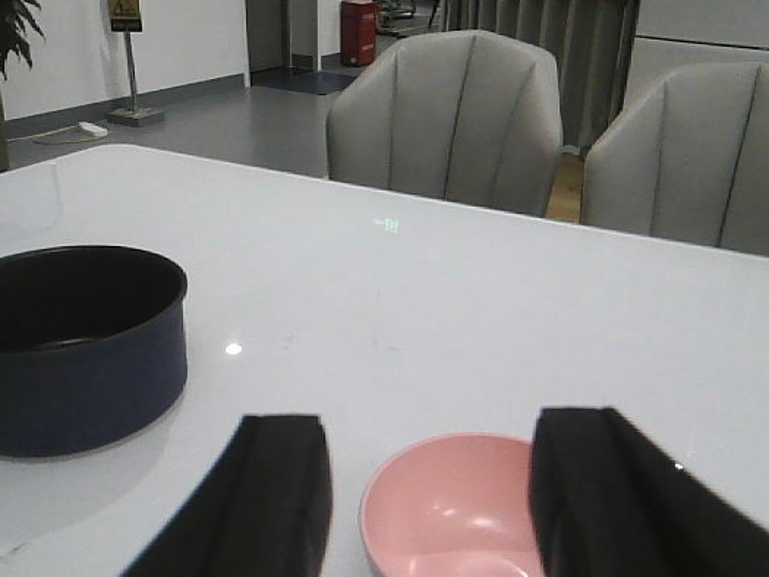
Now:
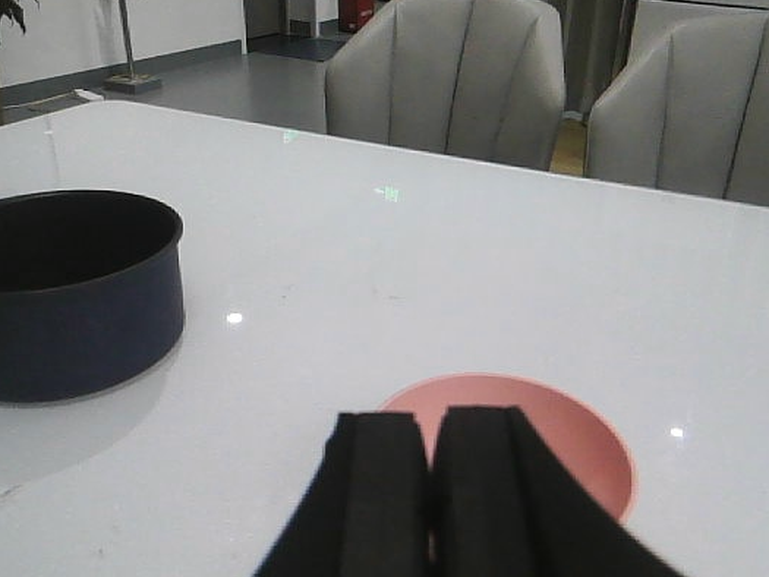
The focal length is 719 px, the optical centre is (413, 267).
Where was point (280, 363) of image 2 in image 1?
hidden
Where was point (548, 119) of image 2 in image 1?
[545, 164]
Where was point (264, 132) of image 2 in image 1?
[267, 176]
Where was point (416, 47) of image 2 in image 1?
[416, 90]
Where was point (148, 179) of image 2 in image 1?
[153, 225]
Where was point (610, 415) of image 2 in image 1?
hidden
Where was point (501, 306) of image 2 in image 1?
[499, 358]
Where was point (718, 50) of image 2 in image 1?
[711, 96]
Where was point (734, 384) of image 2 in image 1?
[727, 440]
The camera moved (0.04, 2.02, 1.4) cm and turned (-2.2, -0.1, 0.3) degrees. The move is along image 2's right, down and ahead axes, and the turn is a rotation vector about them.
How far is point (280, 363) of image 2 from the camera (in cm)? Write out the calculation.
Match in image 1: hidden, so can't triangulate
Depth by eye ≈ 51.8 cm
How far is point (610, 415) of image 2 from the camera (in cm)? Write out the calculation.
Match in image 1: hidden, so can't triangulate
Depth by eye ≈ 48.3 cm
